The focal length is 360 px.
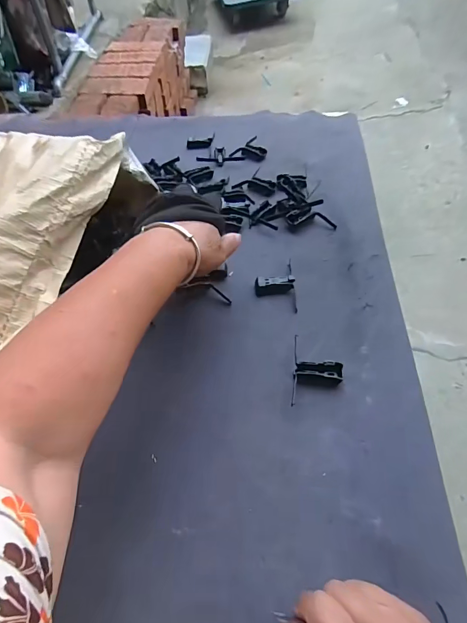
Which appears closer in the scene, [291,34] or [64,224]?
[64,224]

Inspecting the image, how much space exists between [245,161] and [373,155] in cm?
102.1

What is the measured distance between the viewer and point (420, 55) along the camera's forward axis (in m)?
2.013

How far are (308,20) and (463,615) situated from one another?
284.3cm

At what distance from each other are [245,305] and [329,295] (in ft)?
0.333

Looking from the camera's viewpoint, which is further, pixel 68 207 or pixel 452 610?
pixel 68 207

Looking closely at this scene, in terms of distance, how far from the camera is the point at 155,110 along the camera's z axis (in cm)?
129.2

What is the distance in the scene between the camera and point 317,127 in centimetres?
70.4

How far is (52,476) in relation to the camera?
0.197 meters

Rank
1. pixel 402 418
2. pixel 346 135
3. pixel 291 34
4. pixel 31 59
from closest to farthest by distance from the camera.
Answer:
1. pixel 402 418
2. pixel 346 135
3. pixel 31 59
4. pixel 291 34

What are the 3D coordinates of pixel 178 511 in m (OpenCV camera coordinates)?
(-0.049, 0.175, 0.297)

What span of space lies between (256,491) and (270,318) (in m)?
0.198

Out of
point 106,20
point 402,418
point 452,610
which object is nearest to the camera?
point 452,610

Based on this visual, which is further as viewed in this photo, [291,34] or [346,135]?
[291,34]

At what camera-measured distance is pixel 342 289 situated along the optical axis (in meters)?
0.449

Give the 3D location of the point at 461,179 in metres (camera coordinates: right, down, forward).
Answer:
(0.795, -0.452, 1.373)

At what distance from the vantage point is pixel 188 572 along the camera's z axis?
0.270 meters

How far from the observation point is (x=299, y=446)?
333 mm

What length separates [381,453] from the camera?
324mm

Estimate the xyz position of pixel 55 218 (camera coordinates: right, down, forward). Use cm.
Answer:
(-17.2, -8.7, 35.0)

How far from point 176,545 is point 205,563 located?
0.028 m

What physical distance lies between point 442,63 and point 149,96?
1.538 m

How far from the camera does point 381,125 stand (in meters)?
1.590
